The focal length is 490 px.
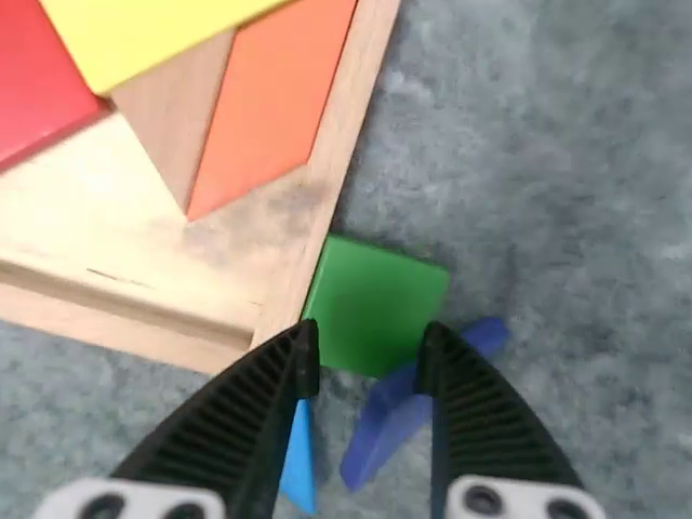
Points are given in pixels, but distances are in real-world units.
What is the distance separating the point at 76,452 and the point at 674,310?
183 millimetres

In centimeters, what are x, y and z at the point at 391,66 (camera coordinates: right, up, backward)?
(1.0, 5.2, -13.0)

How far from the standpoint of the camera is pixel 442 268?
13.4cm

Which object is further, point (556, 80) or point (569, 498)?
point (556, 80)

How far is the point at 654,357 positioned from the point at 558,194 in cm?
6.1

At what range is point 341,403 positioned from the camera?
0.479 feet

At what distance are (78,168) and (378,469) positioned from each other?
0.121 meters

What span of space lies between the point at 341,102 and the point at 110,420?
0.110 meters

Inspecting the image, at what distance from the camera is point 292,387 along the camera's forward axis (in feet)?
0.365

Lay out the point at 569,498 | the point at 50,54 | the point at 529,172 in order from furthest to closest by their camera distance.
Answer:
the point at 529,172
the point at 50,54
the point at 569,498

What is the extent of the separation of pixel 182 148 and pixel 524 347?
11.2 centimetres

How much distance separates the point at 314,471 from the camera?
0.150 m

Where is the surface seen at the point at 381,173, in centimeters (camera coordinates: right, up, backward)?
(0.7, 2.4, -13.5)

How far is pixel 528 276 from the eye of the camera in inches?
5.64

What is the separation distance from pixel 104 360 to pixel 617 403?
154 millimetres

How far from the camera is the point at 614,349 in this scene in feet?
0.490

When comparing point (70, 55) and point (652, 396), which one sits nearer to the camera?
point (70, 55)

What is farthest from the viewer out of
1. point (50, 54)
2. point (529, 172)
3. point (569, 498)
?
point (529, 172)

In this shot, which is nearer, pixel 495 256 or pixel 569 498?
pixel 569 498

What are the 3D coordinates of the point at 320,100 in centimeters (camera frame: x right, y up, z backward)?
(-0.9, 4.0, -12.2)

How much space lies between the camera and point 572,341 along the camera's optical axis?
0.485 feet

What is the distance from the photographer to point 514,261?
0.466 ft

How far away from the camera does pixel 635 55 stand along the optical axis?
136 mm
